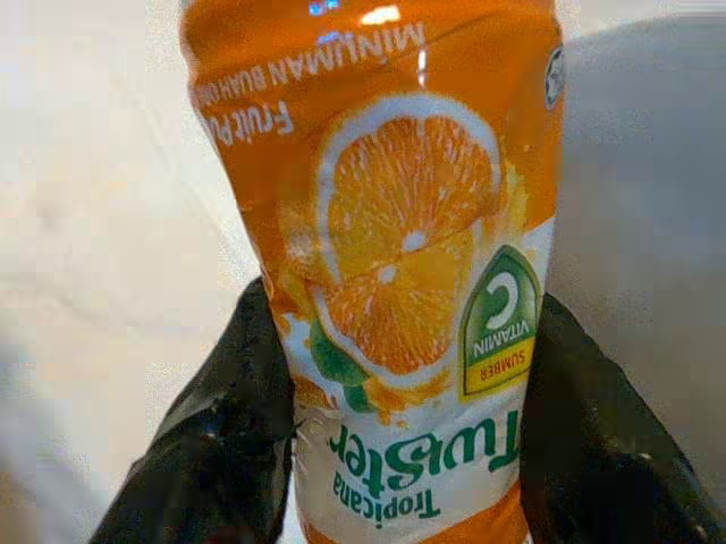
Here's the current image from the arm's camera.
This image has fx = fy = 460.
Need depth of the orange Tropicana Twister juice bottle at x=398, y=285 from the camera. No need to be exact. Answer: ~0.06 m
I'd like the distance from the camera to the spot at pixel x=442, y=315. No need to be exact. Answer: ~0.06 m
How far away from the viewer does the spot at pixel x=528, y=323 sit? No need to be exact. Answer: ~0.06 m
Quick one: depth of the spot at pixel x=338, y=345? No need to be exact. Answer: ~0.06 m
